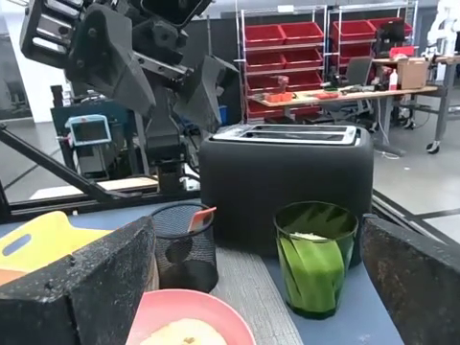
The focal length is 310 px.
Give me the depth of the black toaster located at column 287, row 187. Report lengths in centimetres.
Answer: approximately 39.0 centimetres
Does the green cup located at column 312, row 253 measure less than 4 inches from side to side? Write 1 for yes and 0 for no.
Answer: 1
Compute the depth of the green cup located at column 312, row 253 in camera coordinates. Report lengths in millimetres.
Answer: approximately 313 millimetres
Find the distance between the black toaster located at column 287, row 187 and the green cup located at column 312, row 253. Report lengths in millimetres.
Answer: approximately 101 millimetres
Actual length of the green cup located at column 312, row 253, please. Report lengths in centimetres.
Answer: approximately 13.2 centimetres
